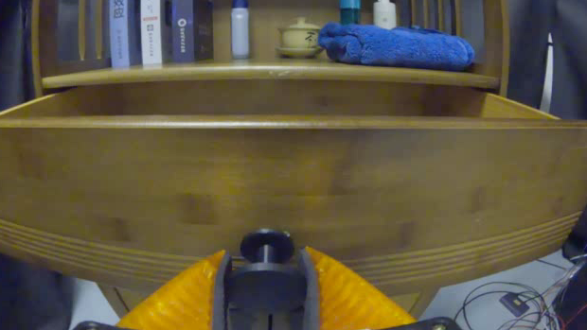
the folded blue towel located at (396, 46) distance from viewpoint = 32.2 cm
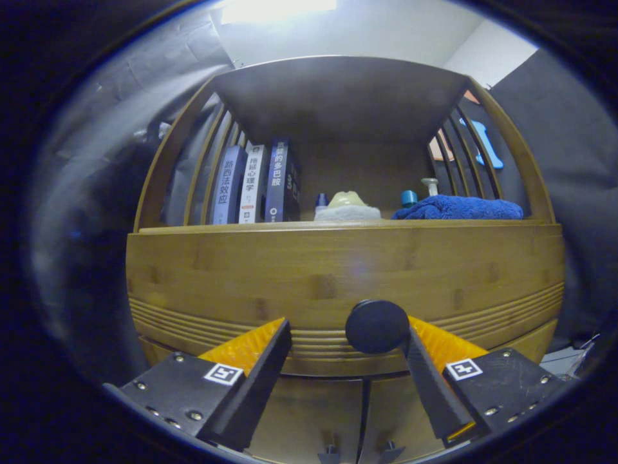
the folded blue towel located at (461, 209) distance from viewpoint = 20.2 cm
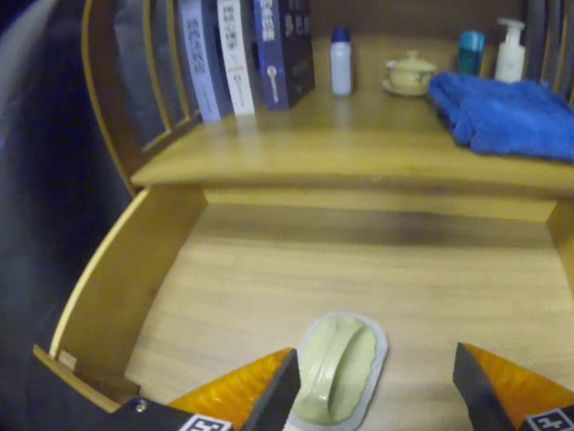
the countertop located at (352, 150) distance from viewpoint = 30.8 cm
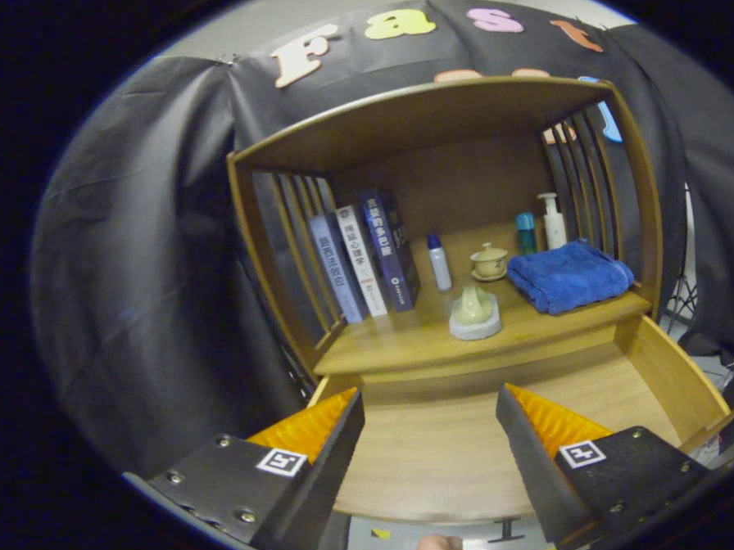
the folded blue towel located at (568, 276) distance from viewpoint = 31.8 cm
